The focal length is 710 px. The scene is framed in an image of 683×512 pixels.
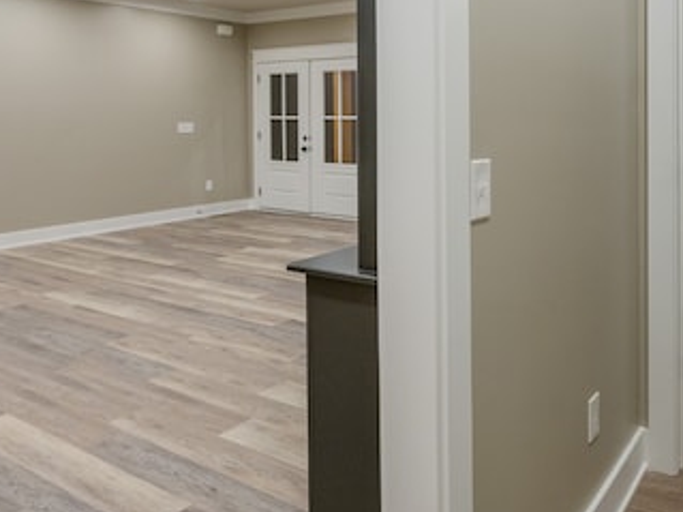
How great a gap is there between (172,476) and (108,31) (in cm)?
620

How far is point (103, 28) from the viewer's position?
7576mm

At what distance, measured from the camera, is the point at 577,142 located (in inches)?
73.0

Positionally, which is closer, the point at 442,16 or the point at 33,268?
the point at 442,16

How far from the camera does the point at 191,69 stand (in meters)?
8.49

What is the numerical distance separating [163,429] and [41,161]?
5058 mm

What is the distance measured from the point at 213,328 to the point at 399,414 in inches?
121

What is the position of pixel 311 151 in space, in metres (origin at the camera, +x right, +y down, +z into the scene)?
(-0.35, -1.30, 8.67)

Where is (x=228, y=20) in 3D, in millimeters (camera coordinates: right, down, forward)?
(-1402, -2950, 8801)

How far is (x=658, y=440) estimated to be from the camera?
2.46 meters

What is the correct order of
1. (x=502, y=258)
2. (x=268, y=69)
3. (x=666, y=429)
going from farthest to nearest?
(x=268, y=69) > (x=666, y=429) > (x=502, y=258)

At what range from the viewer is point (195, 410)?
3.17 metres

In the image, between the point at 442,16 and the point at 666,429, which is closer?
the point at 442,16

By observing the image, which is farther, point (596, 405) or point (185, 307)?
point (185, 307)

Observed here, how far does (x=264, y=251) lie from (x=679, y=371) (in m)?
4.68

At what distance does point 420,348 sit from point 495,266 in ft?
0.94

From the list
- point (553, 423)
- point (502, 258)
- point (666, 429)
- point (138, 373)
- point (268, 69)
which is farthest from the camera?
point (268, 69)

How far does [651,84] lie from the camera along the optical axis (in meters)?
2.25

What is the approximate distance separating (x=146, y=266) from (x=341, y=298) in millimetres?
4661

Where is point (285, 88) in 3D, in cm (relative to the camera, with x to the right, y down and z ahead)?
(-68, -210, 884)

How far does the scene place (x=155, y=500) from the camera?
97.3 inches

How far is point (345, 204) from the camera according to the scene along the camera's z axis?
8.48 m

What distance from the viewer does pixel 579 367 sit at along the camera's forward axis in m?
1.94
